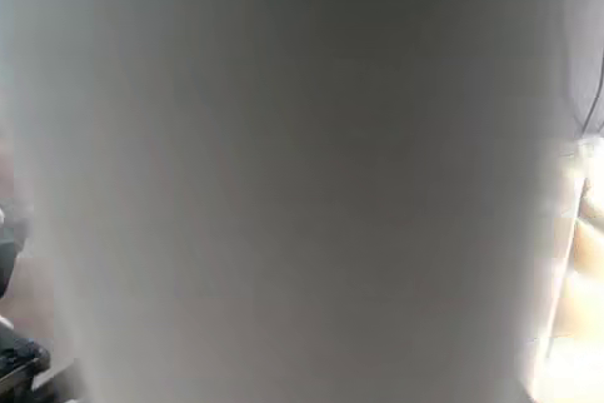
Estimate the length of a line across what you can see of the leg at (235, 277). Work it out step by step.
True size: about 5.1 cm
Opposite edges: (54, 277), (535, 277)
Apparent size = 535 - 54 = 481 px
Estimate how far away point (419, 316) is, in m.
0.050
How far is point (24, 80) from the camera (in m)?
0.046
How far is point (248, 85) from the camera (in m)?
0.042
